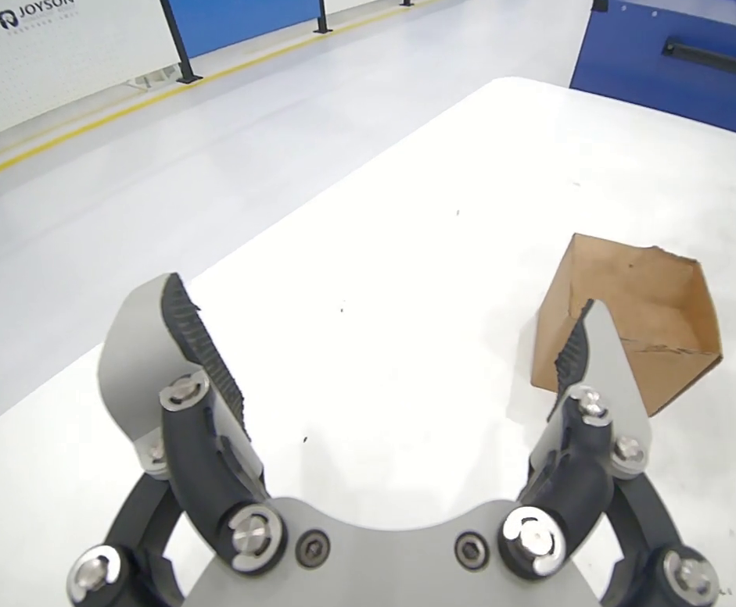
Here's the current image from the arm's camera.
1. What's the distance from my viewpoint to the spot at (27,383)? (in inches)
roughly 43.3 inches
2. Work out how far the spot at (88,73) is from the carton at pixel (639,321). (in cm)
roughly 300.6 centimeters
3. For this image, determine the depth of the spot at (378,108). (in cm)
roughly 214.8 centimeters
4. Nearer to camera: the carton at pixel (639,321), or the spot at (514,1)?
the carton at pixel (639,321)
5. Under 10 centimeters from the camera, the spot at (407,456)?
nope
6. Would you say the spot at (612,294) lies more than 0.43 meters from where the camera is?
nope
